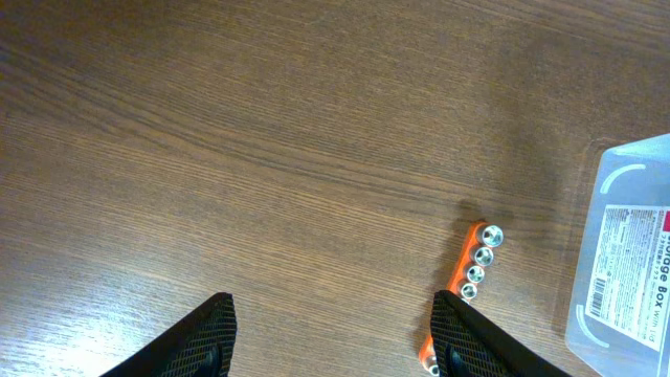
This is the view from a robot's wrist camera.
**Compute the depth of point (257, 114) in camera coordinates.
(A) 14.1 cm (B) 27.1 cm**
B

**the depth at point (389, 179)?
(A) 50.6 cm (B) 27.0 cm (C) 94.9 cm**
B

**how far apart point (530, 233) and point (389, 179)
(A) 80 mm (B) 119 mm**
B

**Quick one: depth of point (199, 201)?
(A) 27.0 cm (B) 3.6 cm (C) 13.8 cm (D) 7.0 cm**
A

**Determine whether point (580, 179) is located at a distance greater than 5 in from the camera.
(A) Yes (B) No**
A

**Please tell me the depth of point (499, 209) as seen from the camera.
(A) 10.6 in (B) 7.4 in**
A

